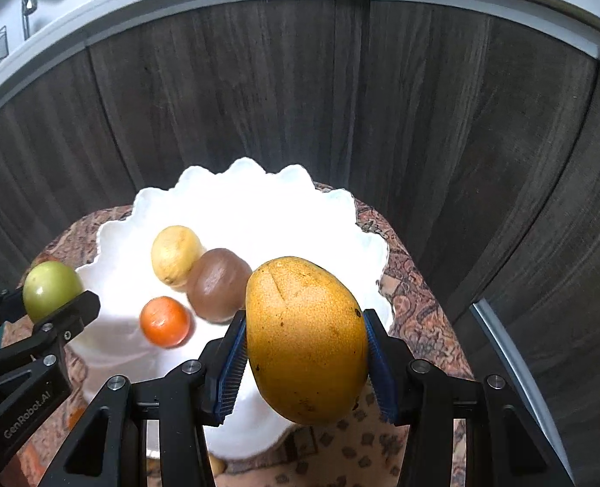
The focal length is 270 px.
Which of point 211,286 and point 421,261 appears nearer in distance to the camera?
point 211,286

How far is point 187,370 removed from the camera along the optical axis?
0.07 metres

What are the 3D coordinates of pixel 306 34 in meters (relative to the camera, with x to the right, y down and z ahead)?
(0.008, -0.339, 0.334)

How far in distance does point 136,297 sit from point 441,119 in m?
0.40

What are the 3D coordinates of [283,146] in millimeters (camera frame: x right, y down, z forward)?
(-31, -184, 484)

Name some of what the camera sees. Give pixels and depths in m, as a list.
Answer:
- yellow mango (306, 340): 0.088 m
- orange (166, 321): 0.192 m

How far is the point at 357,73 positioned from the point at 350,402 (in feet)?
1.63

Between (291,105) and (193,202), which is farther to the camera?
(291,105)

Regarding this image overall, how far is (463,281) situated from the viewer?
1.020ft

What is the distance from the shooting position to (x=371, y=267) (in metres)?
0.20

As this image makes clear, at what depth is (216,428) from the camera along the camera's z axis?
0.14 meters

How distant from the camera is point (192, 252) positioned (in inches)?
9.12

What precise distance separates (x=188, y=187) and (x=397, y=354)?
0.28 m

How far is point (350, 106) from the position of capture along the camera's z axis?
46.0cm

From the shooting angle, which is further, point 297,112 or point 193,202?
point 297,112

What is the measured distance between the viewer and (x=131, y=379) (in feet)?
0.56

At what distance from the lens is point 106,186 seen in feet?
1.31

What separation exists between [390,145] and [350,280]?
27.9 centimetres
